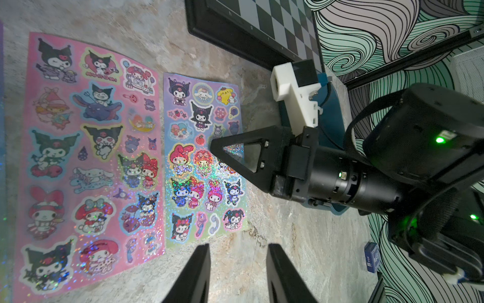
Is the chessboard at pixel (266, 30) found on the right side of the jaws from the camera's view? Yes or no? Yes
Should the arm shift up or down, in the image from its camera, to be aimed at the chessboard? Up
